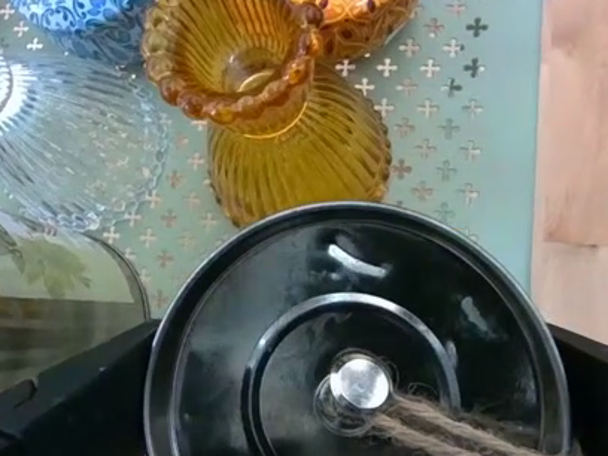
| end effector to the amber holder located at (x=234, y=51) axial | 1 in. |
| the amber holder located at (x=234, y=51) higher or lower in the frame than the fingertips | Higher. |
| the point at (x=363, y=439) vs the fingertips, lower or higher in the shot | Lower. |
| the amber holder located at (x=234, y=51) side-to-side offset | Left 1 in. |
